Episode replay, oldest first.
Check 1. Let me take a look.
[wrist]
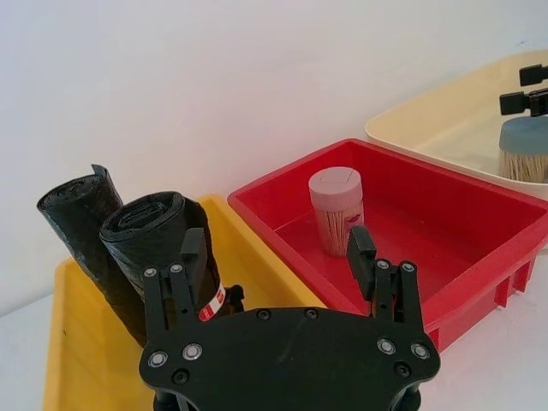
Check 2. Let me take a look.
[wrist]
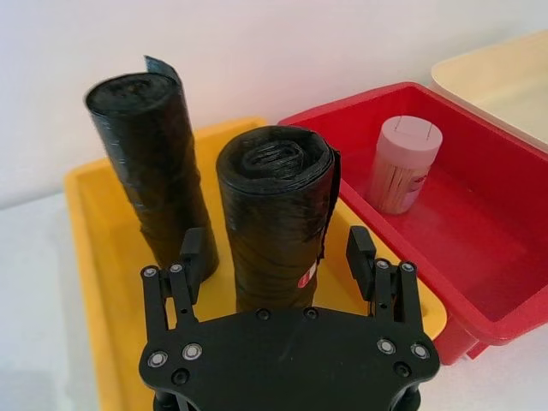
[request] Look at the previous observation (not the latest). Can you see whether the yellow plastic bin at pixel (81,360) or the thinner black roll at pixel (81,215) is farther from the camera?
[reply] yellow plastic bin
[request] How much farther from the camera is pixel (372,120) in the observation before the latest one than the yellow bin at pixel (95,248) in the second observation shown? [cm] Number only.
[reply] 20.3
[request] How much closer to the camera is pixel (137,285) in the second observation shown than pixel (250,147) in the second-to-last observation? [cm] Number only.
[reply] 17.5
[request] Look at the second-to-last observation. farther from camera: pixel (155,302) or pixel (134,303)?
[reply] pixel (134,303)
